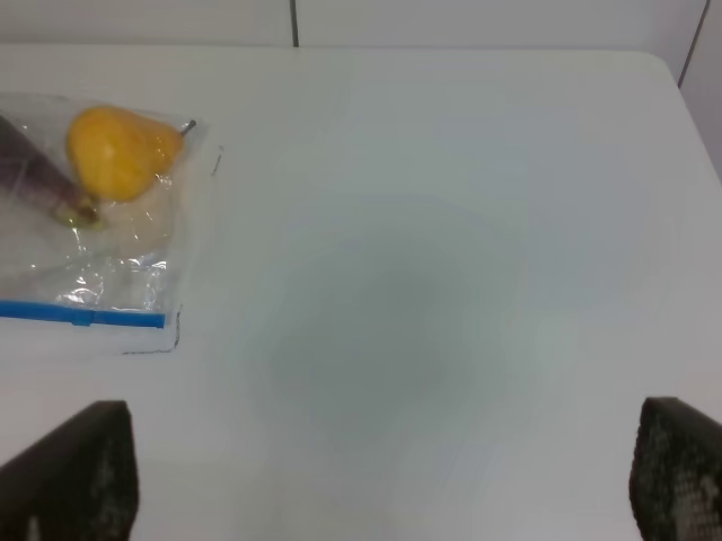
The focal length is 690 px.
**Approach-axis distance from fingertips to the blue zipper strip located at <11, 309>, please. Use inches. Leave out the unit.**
13

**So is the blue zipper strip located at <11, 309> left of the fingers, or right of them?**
left

